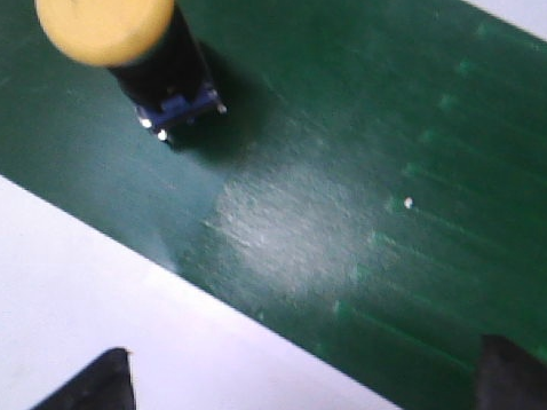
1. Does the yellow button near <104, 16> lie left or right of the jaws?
That's left.
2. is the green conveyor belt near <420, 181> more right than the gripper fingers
Yep.
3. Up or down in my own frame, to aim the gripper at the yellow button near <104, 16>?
You'd move up.
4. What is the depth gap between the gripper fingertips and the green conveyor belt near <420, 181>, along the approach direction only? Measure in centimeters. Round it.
11 cm ahead.
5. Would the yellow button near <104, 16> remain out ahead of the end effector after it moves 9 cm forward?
Nope.
